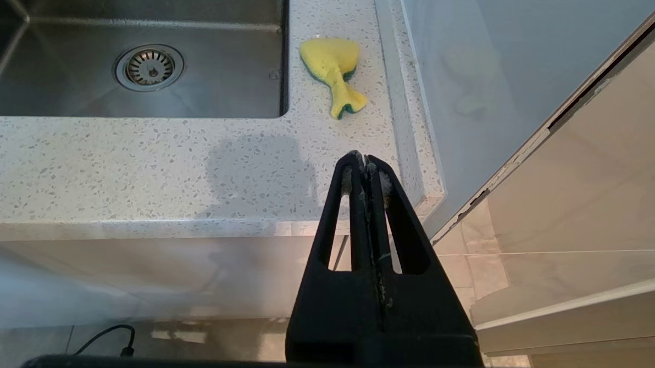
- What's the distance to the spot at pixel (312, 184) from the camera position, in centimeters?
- The spot at pixel (312, 184) sits about 30.4 cm away.
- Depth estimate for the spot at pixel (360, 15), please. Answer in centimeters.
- Approximately 41.0 cm.
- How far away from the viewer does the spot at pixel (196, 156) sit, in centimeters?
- About 30.6 cm from the camera.
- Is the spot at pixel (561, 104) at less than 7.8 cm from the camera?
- no
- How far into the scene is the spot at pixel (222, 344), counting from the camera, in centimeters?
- The camera is 95.7 cm from the spot at pixel (222, 344).
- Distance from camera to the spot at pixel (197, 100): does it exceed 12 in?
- yes
